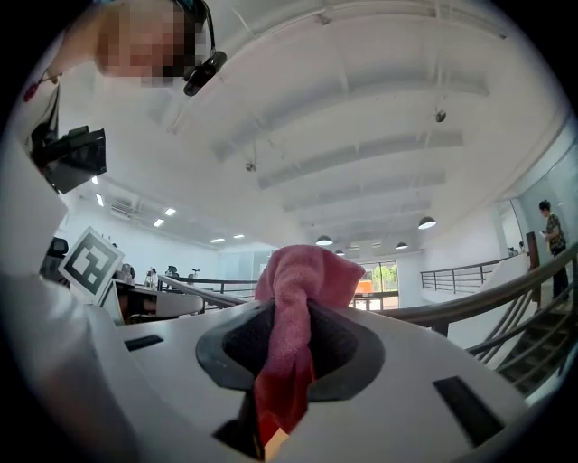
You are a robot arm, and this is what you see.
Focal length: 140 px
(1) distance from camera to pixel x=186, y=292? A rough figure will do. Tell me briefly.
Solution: Approximately 996 mm.
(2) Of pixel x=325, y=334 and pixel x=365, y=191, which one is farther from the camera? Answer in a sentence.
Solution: The more distant is pixel x=365, y=191.
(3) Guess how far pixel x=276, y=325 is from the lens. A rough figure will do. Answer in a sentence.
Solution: That's 86 mm.
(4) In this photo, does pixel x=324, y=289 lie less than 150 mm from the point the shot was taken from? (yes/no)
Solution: Yes.
